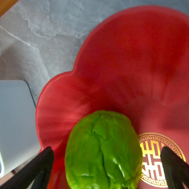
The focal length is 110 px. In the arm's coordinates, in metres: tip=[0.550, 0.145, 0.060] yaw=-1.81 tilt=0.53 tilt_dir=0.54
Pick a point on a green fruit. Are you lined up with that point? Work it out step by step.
Green fruit: at (102, 152)
Spot straight below the gripper: (107, 152)
Offset right in the picture ≈ 0.003 m
Offset up in the picture ≈ 0.011 m
Picture right, in the arm's axes = (cos(yaw), sin(yaw)) = (cos(-1.81), sin(-1.81)) = (-0.237, -0.972)
Picture up, in the arm's axes = (-sin(yaw), cos(yaw)) = (0.972, -0.237)
Move = offset right · picture right + offset up · picture up = 0.003 · (-0.237, -0.972) + 0.011 · (0.972, -0.237) = (0.010, -0.006) m
New position = tip + move = (0.550, 0.145) + (0.010, -0.006) = (0.560, 0.139) m
Length of the move = √(0.010² + (-0.006)²) = 0.012 m
Lined up (within 0.02 m)? 0.012 < 0.02, so yes
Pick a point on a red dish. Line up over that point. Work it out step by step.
Red dish: at (157, 65)
Spot straight below the gripper: (107, 152)
Offset right in the picture ≈ 0.038 m
Offset up in the picture ≈ 0.071 m
Picture right, in the arm's axes = (cos(yaw), sin(yaw)) = (cos(-1.81), sin(-1.81)) = (-0.237, -0.972)
Picture up, in the arm's axes = (-sin(yaw), cos(yaw)) = (0.972, -0.237)
Move = offset right · picture right + offset up · picture up = 0.038 · (-0.237, -0.972) + 0.071 · (0.972, -0.237) = (0.060, -0.054) m
New position = tip + move = (0.550, 0.145) + (0.060, -0.054) = (0.610, 0.091) m
Length of the move = √(0.060² + (-0.054)²) = 0.081 m
Lined up before the move (within 0.02 m)? 0.081 ≥ 0.02, so no
